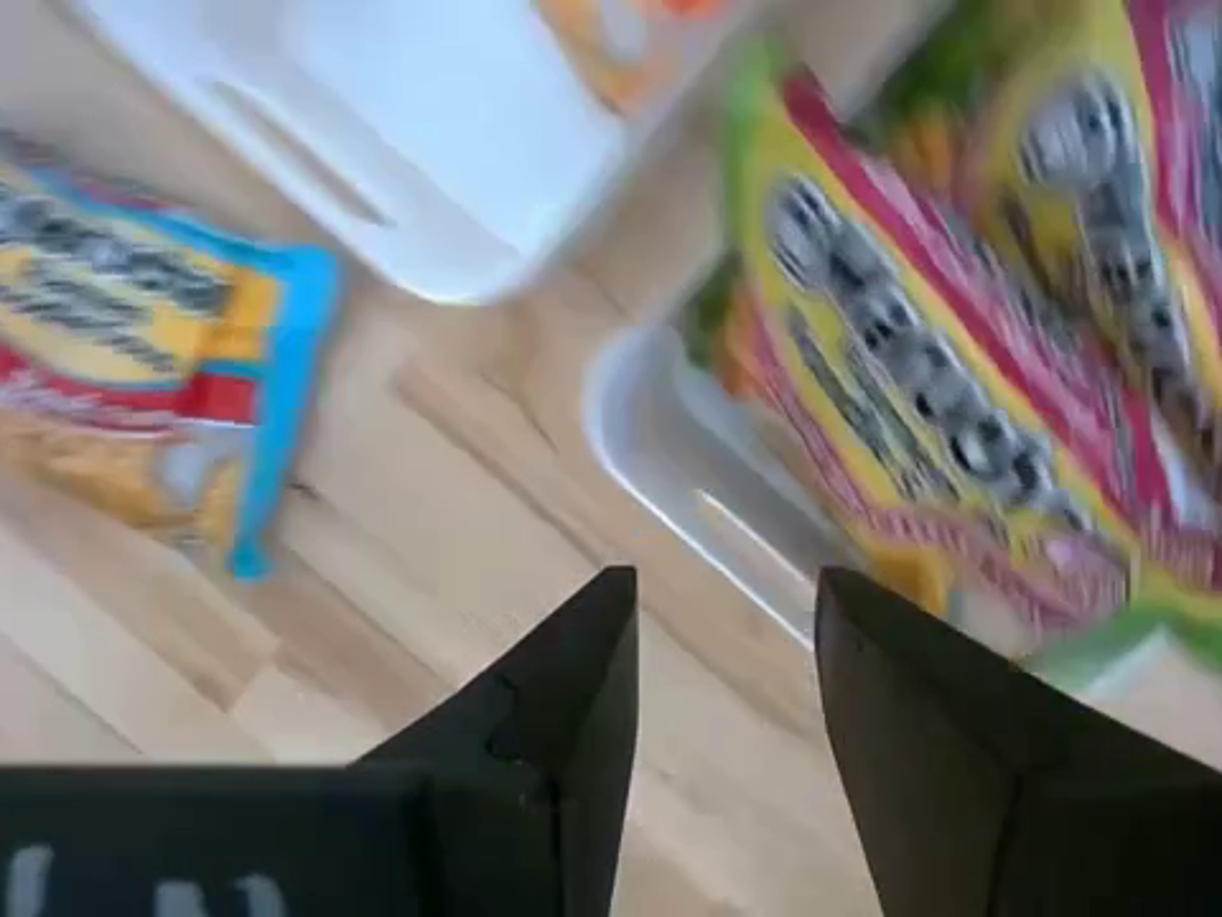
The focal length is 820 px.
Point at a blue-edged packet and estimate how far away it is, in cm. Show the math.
Location: (118, 324)
Opposite edges: (65, 486), (171, 208)
Size in the image = sqrt((171 - 65)^2 + (486 - 208)^2) = 298 px
True size ≈ 9.9 cm
Distance from the camera = focal length * true size / size in the image = 820 * 9.9 / 298 = 27.2 cm
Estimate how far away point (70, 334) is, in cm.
25.8
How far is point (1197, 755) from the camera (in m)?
0.28
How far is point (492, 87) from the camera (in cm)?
25.3
